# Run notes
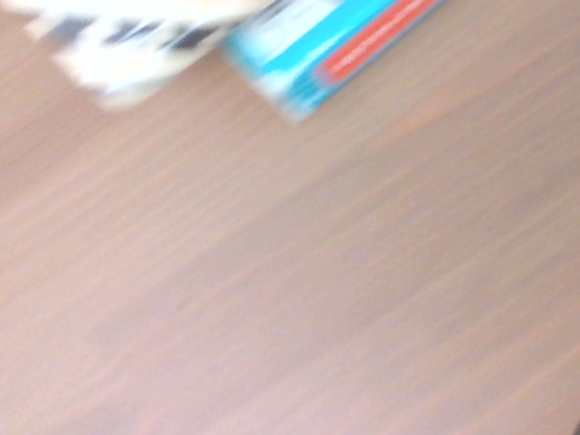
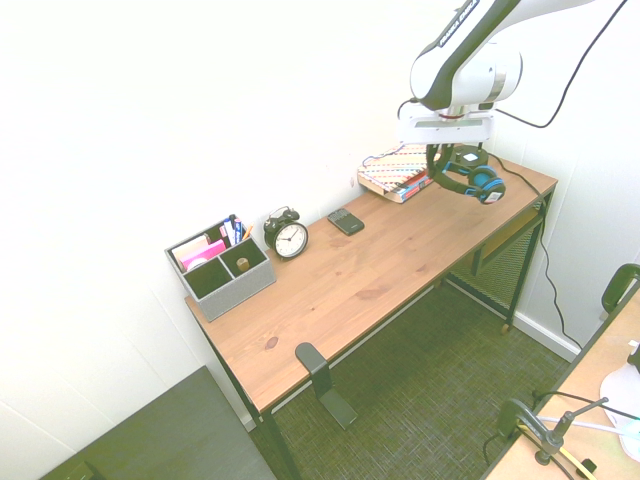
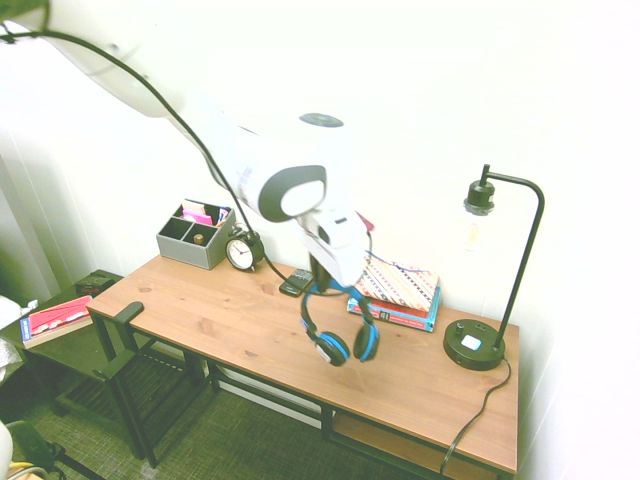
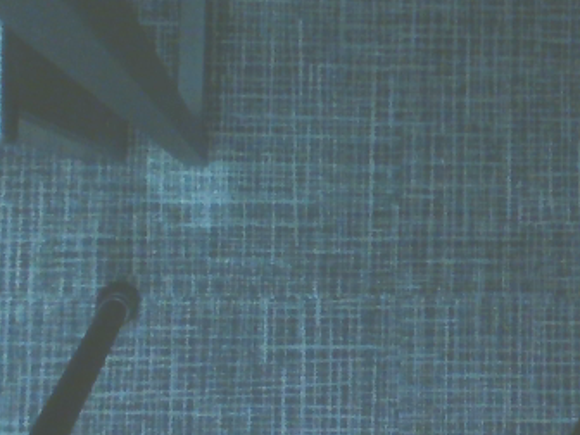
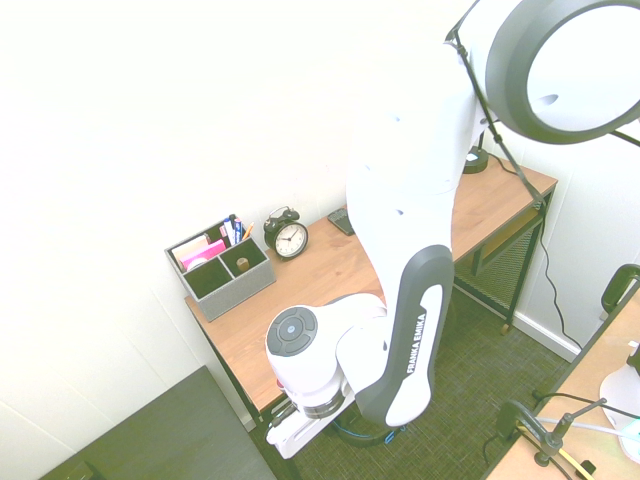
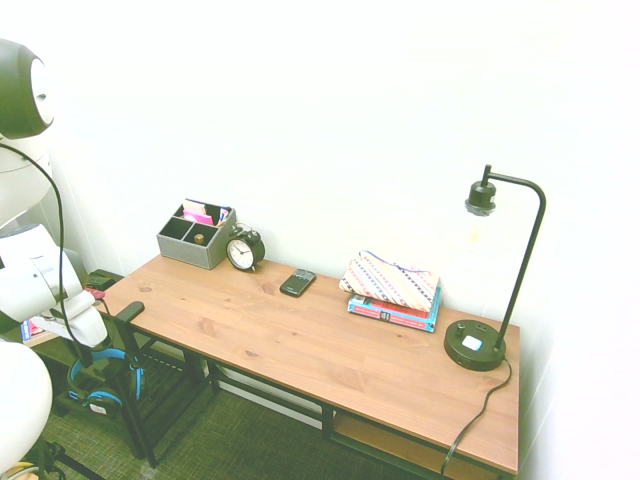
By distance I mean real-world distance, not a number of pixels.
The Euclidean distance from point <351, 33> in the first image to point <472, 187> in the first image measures 5.9cm.
